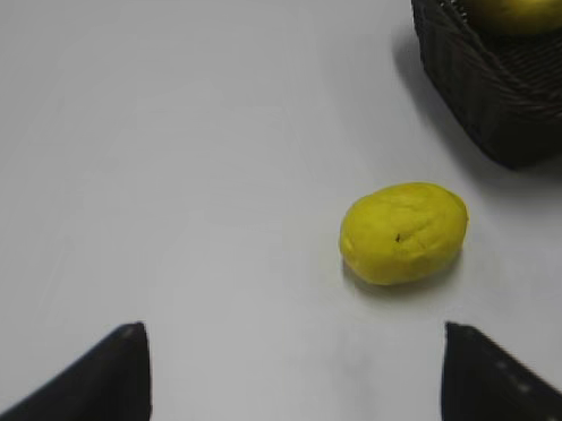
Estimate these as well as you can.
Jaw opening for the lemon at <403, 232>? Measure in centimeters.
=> 8 centimeters
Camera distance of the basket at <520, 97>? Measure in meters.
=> 0.33 meters
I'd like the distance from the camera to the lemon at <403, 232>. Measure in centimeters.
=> 33 centimeters
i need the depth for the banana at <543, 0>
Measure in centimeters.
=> 44 centimeters
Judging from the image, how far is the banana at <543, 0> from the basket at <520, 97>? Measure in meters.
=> 0.17 meters
